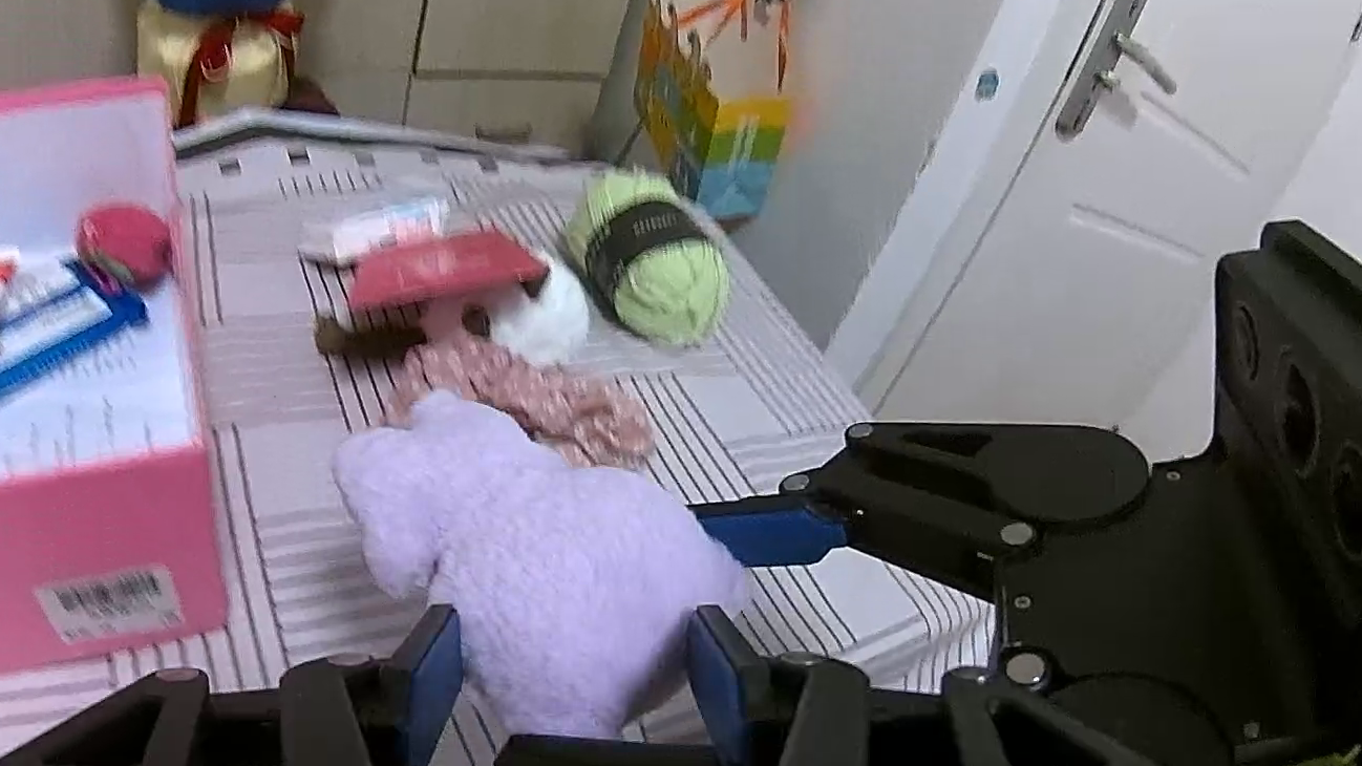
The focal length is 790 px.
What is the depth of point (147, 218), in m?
0.375
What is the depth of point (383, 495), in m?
0.188
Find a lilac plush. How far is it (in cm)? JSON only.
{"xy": [571, 574], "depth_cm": 15.9}
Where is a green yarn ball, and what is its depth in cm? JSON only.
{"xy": [669, 295], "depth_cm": 45.7}
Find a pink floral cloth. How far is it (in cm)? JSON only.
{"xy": [576, 413], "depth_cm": 36.8}
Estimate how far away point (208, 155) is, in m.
0.524
